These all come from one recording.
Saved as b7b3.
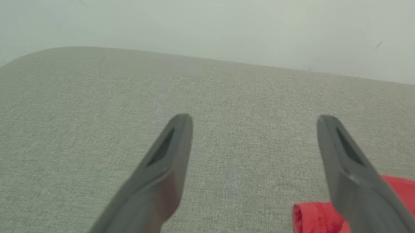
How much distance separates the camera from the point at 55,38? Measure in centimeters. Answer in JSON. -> {"answer_cm": 67.0}
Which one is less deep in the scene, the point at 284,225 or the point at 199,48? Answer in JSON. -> {"answer": "point at 284,225"}
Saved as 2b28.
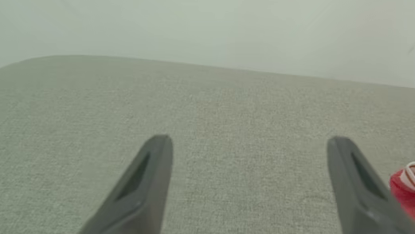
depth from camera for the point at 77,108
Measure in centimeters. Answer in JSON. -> {"answer_cm": 38.7}
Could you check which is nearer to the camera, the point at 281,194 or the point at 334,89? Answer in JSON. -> {"answer": "point at 281,194"}
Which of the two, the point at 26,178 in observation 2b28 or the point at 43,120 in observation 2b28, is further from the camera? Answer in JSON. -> {"answer": "point at 43,120 in observation 2b28"}
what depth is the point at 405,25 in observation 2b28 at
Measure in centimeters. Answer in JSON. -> {"answer_cm": 60.0}
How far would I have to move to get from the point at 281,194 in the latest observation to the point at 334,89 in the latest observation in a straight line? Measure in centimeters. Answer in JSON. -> {"answer_cm": 20.3}
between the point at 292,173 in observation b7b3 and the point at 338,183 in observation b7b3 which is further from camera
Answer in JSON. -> {"answer": "point at 292,173 in observation b7b3"}
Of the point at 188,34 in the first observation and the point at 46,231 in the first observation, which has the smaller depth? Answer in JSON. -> {"answer": "point at 46,231 in the first observation"}
